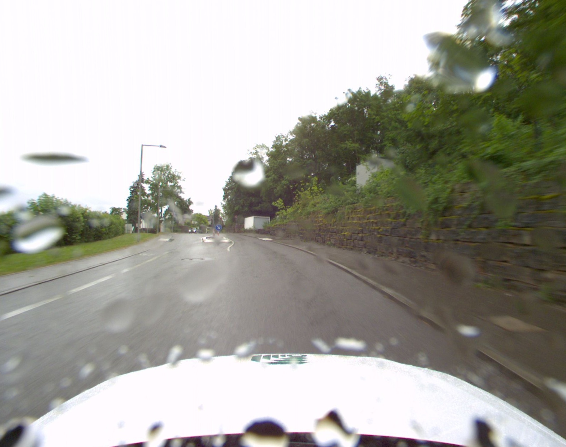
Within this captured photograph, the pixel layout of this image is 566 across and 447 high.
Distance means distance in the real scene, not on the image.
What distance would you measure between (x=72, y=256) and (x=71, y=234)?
11.8 m

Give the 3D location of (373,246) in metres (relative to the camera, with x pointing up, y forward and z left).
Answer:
(-1.10, 16.36, -4.26)

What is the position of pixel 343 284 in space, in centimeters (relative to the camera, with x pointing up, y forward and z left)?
(-154, 875, -152)

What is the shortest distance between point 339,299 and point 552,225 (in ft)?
13.8

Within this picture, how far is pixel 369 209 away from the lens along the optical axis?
18.4 meters

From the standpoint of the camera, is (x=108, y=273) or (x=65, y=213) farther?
(x=65, y=213)

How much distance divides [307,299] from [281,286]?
1.62 m

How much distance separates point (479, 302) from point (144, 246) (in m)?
22.3

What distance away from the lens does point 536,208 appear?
7.12m

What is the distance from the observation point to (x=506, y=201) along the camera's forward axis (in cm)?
805

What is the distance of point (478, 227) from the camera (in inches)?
341

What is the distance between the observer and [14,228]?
18.6 meters

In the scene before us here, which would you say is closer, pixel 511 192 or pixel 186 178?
pixel 511 192

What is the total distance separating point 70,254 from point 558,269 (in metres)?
17.9

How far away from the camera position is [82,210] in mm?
27977

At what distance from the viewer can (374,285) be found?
334 inches

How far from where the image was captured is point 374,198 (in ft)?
63.4

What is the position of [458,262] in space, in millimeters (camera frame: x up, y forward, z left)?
(-1030, 9334, -4712)

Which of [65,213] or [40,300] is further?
[65,213]

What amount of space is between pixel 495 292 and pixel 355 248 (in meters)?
11.5

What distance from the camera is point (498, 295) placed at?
7.20 m

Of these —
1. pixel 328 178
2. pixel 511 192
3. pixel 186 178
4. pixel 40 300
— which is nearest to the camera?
pixel 40 300

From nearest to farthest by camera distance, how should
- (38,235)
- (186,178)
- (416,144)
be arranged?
(416,144)
(38,235)
(186,178)
